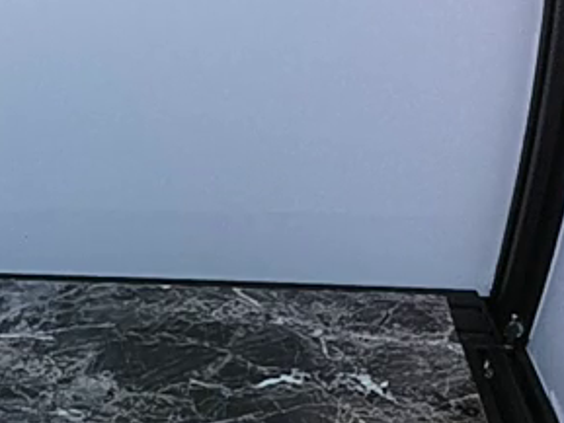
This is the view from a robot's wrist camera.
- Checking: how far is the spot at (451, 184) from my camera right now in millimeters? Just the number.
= 455
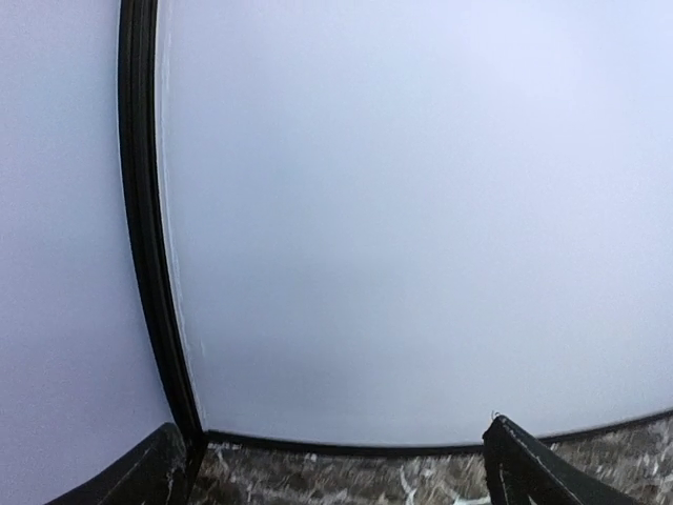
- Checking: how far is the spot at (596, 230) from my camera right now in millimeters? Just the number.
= 360
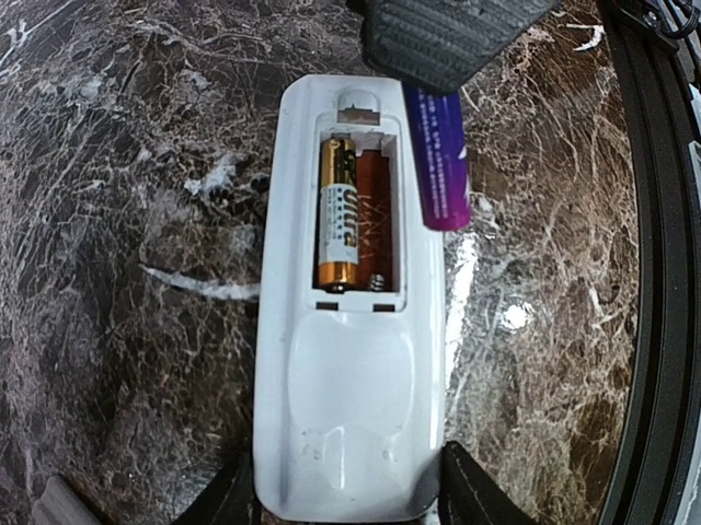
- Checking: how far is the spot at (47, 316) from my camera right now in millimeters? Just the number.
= 100
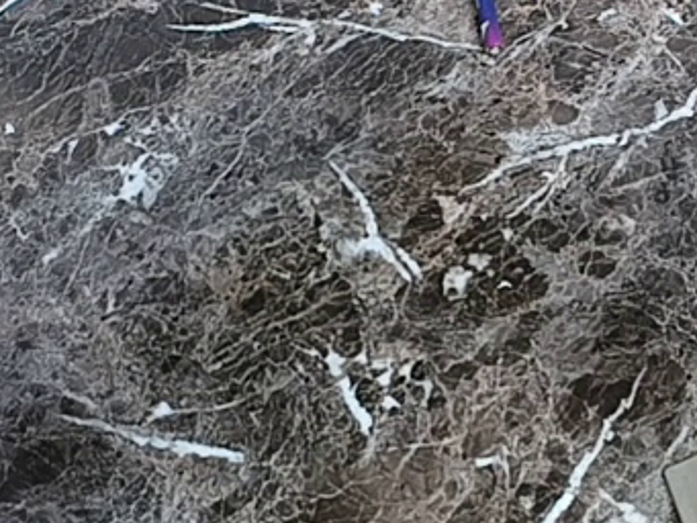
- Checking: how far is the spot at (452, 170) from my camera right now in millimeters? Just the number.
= 337
